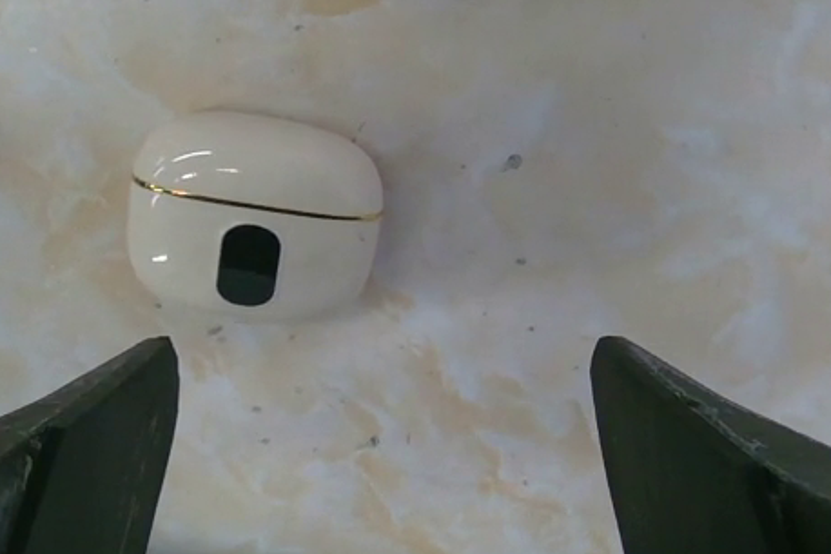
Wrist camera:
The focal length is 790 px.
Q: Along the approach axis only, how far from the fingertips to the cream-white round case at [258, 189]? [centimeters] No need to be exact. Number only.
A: 3
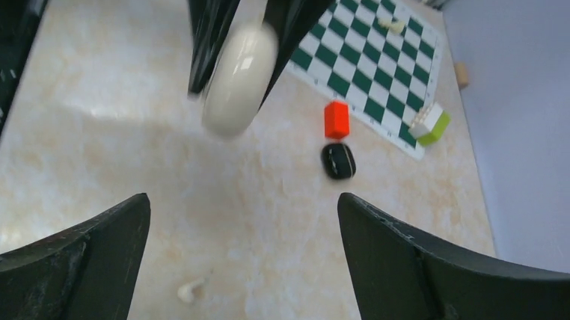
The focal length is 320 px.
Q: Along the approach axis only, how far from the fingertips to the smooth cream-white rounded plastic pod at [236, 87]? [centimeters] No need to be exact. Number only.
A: 3
